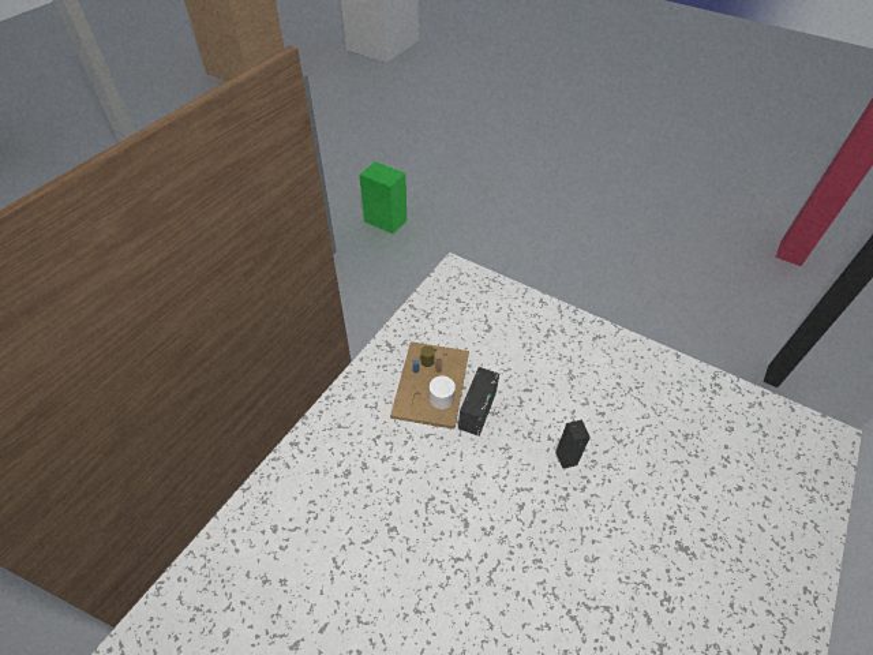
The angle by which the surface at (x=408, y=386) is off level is 1°.
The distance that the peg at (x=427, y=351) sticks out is 0.031 metres.
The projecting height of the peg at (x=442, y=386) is 0.036 metres.
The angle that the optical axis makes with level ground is 50°.
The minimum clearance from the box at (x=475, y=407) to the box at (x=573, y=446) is 0.124 metres.
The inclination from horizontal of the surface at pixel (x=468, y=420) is 89°.
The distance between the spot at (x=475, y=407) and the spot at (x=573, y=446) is 0.163 metres.
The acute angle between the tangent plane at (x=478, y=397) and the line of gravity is 90°.
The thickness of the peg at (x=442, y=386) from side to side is 0.043 metres.
